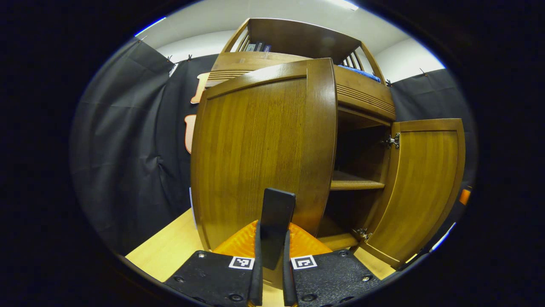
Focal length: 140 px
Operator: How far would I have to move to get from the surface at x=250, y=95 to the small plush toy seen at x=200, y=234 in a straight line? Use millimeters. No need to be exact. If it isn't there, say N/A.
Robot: N/A
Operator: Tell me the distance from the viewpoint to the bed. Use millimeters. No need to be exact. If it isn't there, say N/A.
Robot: N/A
